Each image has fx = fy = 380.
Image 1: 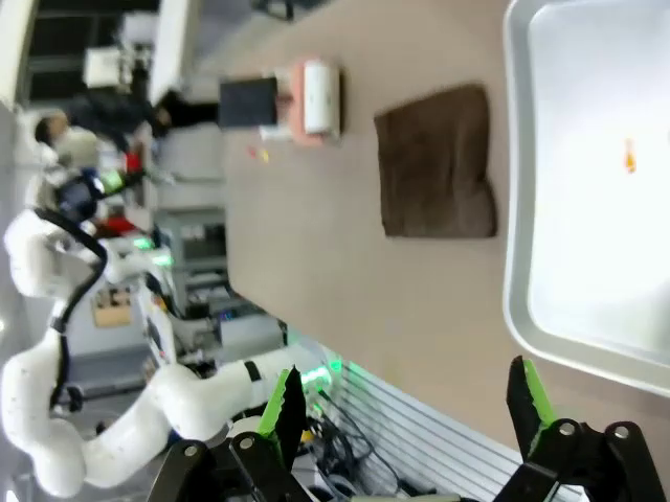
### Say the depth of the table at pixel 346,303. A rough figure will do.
Its depth is about 0.6 m.

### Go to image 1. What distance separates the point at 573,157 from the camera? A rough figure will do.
Around 0.3 m.

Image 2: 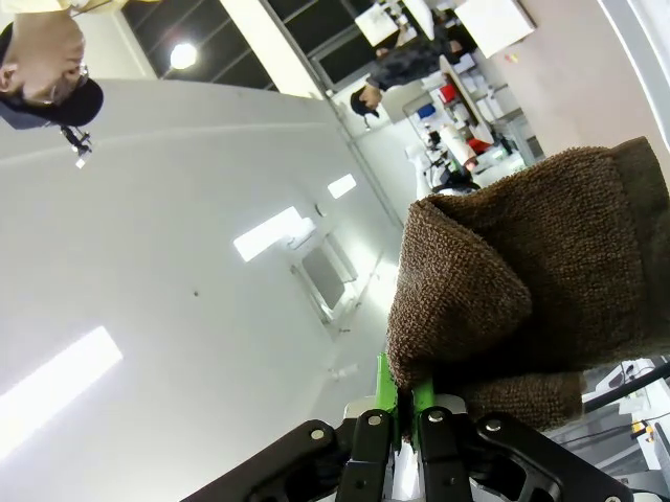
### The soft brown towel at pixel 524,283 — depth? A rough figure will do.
Roughly 0.1 m from the viewpoint.

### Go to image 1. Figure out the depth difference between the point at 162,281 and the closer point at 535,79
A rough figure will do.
by 1.8 m

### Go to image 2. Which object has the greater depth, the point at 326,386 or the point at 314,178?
The point at 314,178 is farther.

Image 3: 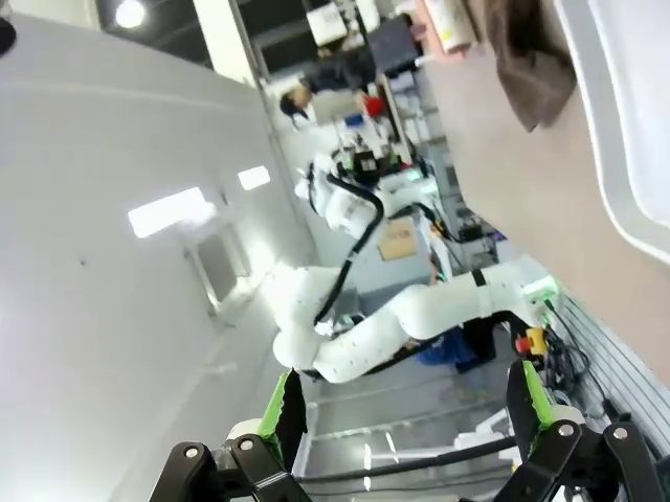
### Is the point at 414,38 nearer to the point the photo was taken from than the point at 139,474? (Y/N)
Y

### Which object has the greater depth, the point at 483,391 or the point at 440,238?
The point at 483,391, by depth.

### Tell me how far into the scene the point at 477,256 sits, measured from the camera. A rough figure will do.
It's roughly 2.4 m from the lens.

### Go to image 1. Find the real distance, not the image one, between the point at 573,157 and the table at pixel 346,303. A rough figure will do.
They're about 0.4 m apart.

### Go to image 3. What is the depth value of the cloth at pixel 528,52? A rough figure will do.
0.3 m.

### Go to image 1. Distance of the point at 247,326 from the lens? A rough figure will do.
About 2.3 m from the camera.

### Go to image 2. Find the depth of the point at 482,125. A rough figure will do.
2.1 m from the camera.

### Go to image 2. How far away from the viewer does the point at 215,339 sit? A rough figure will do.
2.0 m from the camera.

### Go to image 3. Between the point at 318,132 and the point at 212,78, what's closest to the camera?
The point at 212,78 is nearer.

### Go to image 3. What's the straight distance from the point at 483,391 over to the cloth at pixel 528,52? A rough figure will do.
Estimated: 3.5 m.

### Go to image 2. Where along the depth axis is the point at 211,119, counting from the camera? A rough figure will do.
Roughly 2.9 m from the viewpoint.

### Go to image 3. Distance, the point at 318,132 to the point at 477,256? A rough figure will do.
Around 4.2 m, point to point.

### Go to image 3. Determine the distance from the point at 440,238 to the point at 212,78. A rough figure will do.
Estimated: 3.4 m.

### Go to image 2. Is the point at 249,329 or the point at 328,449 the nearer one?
Looks like the point at 328,449.

